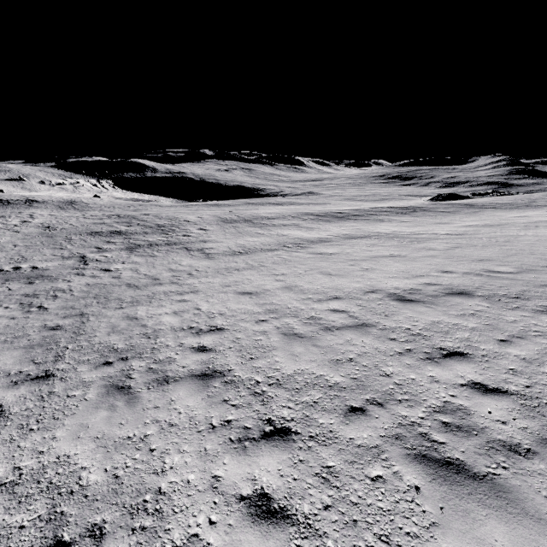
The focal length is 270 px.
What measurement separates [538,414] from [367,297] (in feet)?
17.8

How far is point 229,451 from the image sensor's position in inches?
158

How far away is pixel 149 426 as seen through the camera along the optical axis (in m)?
4.63

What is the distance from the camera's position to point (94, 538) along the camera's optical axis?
309 cm

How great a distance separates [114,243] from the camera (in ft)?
74.7

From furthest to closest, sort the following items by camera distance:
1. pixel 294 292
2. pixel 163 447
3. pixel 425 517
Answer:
pixel 294 292
pixel 163 447
pixel 425 517

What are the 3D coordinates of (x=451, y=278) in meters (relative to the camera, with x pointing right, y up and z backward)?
(6.80, -0.18, -10.43)

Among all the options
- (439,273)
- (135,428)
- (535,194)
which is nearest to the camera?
(135,428)

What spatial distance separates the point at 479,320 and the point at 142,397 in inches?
320

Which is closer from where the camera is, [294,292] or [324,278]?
[294,292]

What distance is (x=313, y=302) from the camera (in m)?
9.25

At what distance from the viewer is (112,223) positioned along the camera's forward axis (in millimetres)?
30312

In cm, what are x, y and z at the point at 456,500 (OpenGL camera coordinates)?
(210, -260, -313)

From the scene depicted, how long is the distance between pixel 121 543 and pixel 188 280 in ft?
36.0

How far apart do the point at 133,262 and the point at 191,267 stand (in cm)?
437

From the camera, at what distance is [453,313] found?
7.59 metres

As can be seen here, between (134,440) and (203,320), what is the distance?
174 inches

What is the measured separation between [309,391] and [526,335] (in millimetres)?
5259

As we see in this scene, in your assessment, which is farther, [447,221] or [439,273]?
[447,221]

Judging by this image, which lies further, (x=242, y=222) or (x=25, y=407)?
(x=242, y=222)

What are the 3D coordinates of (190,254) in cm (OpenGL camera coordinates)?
(-577, 133, -1895)

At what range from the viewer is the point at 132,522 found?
3.22 metres

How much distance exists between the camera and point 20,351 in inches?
305
